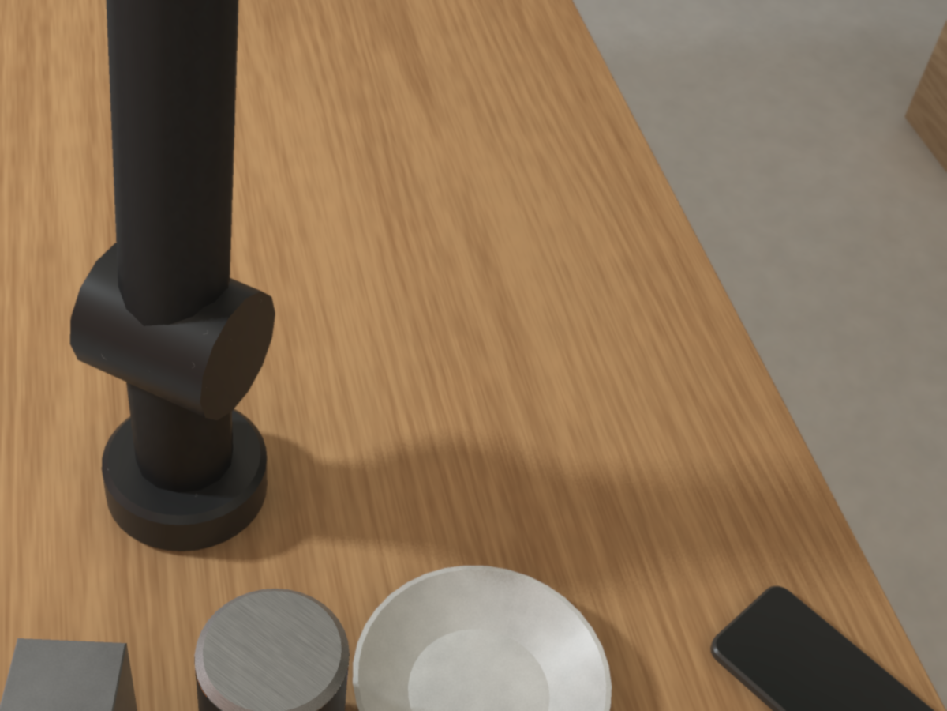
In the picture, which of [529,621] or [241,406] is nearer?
[529,621]

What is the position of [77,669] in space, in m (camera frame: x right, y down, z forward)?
(-0.196, 0.156, 0.636)

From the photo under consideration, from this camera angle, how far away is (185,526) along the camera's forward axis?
0.76 meters

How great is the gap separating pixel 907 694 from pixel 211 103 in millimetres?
521

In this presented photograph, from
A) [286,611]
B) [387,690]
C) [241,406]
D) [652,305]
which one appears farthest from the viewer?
[652,305]

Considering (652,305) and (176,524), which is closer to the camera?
(176,524)

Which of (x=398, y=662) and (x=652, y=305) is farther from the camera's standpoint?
(x=652, y=305)

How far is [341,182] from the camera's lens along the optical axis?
103.5 centimetres

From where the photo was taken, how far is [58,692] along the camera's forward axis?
2.054ft

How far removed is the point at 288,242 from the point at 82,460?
0.25 meters

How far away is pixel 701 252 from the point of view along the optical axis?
1026 mm

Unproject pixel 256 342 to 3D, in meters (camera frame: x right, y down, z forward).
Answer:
(-0.120, -0.007, 0.713)

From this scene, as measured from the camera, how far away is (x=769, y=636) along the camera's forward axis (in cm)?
77.5

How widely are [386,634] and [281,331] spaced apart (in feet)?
0.87

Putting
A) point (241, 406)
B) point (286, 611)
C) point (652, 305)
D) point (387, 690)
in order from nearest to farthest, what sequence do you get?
point (286, 611), point (387, 690), point (241, 406), point (652, 305)

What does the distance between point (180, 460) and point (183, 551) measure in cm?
6.5

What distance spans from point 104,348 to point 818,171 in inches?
88.55

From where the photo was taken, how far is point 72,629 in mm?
734

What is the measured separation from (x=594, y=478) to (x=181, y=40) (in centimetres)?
42.2

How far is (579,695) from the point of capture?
2.384ft

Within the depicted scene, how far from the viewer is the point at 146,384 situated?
2.252 ft

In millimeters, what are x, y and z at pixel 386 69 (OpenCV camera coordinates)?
(-78, -256, 1151)

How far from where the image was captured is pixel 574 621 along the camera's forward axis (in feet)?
2.46
